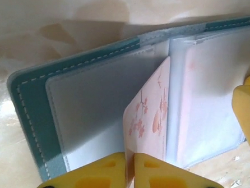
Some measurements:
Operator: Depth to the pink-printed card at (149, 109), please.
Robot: roughly 103 millimeters
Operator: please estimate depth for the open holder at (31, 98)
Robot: roughly 99 millimeters
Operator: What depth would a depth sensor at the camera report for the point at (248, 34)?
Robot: roughly 125 millimeters
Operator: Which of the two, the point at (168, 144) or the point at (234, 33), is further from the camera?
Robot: the point at (168, 144)
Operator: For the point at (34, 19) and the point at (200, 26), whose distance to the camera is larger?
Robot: the point at (200, 26)
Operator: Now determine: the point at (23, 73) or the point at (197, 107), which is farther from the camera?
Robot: the point at (197, 107)
